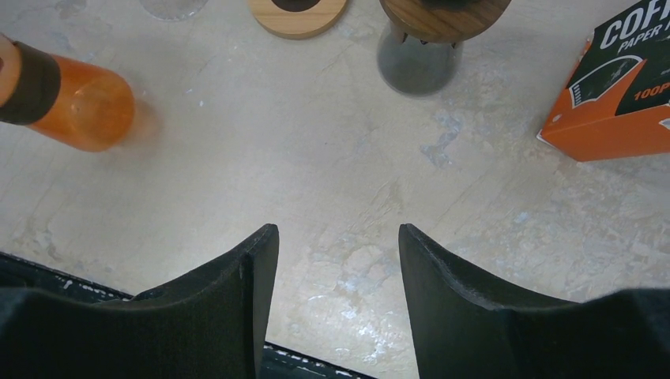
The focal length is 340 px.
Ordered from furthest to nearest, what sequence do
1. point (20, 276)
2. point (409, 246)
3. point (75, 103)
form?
point (20, 276) → point (75, 103) → point (409, 246)

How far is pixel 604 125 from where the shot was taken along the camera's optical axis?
0.281m

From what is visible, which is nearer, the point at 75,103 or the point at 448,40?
the point at 448,40

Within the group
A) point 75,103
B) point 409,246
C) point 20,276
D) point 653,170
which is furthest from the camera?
point 20,276

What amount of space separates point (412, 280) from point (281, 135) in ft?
0.966

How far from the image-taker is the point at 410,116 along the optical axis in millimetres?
376

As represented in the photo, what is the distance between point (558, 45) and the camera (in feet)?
1.212

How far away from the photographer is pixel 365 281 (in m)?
0.367

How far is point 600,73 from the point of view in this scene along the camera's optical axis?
31.8 centimetres

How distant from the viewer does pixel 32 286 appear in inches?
15.38

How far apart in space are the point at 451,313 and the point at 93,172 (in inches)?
17.74

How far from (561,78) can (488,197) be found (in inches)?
5.97

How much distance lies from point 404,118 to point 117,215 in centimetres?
34.5

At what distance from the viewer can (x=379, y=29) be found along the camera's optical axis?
1.262 feet

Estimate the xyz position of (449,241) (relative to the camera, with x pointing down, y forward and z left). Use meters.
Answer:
(0.049, 0.364, -0.115)

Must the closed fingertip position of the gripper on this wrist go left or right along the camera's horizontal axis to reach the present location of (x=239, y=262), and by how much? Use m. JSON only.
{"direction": "left", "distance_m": 0.027}

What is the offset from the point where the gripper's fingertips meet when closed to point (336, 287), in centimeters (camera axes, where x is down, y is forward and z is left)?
(8.4, 21.9, 0.3)

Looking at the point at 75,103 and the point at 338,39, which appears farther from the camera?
the point at 338,39

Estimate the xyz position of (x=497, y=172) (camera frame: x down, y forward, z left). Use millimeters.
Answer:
(-24, 365, -166)

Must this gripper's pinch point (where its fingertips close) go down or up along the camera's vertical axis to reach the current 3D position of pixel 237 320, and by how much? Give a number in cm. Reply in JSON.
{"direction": "down", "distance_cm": 1.8}

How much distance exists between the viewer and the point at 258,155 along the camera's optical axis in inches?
15.14

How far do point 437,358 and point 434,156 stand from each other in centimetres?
30.2

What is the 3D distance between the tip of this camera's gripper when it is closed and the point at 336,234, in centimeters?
22.5

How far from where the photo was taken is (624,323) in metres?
0.035

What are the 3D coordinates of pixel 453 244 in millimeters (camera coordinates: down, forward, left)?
(52, 363, -118)

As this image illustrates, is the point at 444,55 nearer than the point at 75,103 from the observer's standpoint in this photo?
No

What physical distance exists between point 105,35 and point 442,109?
40.7 cm
